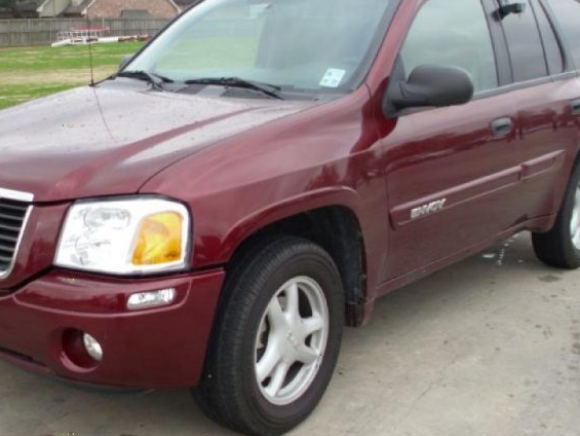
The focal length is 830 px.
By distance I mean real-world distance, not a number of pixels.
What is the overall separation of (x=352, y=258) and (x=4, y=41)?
142 ft

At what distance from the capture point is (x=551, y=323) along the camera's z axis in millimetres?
4589

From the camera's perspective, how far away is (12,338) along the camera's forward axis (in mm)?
2871

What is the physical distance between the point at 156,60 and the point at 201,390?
2.06 metres

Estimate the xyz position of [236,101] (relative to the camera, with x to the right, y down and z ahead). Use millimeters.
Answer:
(-233, -507, 3593)

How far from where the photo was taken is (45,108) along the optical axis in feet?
12.5

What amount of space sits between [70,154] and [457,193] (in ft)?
6.39

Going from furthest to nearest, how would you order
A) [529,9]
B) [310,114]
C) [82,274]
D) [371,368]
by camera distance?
1. [529,9]
2. [371,368]
3. [310,114]
4. [82,274]

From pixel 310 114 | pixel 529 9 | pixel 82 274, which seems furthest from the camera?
pixel 529 9

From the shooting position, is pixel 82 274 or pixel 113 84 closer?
pixel 82 274

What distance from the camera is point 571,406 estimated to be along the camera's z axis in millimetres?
3597

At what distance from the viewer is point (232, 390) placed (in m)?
2.98

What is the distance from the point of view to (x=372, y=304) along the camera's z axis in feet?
12.1

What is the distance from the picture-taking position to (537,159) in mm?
4731

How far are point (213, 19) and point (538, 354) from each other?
8.03 feet

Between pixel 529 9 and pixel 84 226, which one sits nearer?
pixel 84 226

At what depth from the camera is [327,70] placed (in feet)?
12.2

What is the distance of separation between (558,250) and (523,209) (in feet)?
2.63

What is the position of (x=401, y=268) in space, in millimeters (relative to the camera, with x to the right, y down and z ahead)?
(521, 237, 3861)

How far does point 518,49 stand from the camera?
4696 mm

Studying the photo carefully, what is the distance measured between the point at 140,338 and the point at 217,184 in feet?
1.93

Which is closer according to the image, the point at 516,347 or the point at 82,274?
the point at 82,274

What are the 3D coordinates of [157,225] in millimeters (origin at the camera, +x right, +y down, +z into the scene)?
(-442, 26, 2741)
